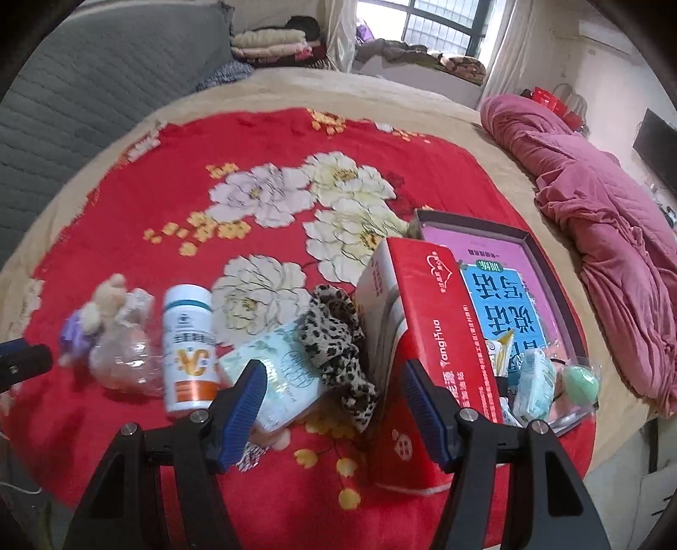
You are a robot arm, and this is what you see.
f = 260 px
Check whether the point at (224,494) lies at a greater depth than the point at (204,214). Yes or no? No.
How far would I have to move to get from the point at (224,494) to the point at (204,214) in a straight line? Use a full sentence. Between the point at (224,494) and the point at (204,214), the distance is 326 millimeters.
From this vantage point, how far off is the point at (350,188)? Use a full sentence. The point at (350,188) sits 378 millimeters from the camera.
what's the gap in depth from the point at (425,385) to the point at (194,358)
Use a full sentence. The depth offset of the point at (194,358) relative to the point at (425,385) is 77 millimeters.
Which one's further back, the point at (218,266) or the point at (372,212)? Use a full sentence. Of the point at (218,266) and the point at (372,212), the one sitting further away is the point at (372,212).
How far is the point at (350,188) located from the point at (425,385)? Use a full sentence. Taking depth into account, the point at (350,188) and the point at (425,385) are 348 millimeters apart.
